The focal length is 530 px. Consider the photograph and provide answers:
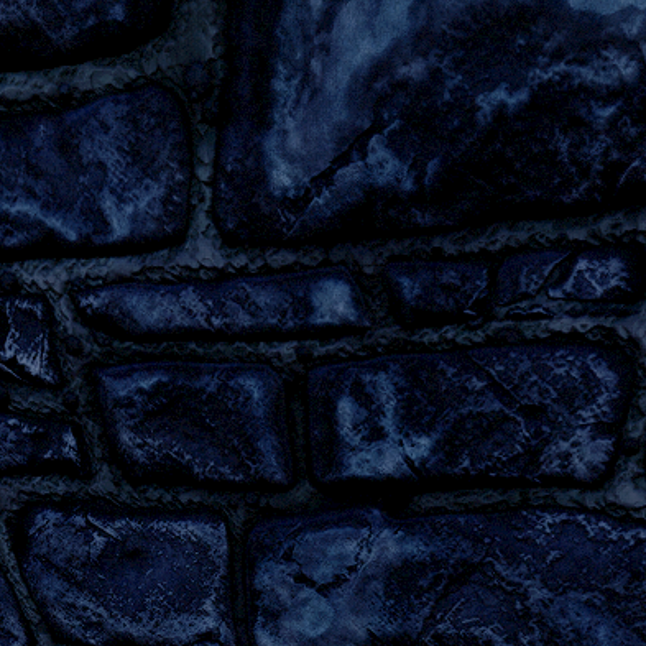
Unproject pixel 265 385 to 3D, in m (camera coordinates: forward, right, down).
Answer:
(1.30, -0.15, 0.16)

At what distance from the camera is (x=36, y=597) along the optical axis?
1.58 meters

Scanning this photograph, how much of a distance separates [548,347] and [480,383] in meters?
0.16

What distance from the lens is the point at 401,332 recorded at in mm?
1229

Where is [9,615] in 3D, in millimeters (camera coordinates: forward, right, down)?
(1616, -1087, 1011)

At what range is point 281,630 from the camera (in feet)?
4.86

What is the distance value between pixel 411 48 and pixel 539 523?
1095 millimetres

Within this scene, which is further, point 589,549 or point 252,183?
point 589,549

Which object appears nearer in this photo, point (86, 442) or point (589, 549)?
point (589, 549)

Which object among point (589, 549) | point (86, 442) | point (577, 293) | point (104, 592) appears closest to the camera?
point (577, 293)

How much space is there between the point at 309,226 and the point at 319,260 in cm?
8

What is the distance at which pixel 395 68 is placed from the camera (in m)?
1.11

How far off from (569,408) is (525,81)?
2.22ft

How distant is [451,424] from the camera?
1267 mm

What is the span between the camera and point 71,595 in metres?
1.56

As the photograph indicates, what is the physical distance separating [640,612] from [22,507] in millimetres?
1738

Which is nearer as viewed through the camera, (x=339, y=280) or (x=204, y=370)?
(x=339, y=280)

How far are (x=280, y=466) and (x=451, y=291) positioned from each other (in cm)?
61

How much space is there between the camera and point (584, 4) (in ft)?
3.47

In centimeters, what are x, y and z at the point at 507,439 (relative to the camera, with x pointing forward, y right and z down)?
(126, 43, 28)

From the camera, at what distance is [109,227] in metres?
1.25

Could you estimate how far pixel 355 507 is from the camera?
4.43ft

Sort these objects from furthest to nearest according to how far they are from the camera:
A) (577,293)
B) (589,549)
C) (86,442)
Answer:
(86,442) > (589,549) > (577,293)
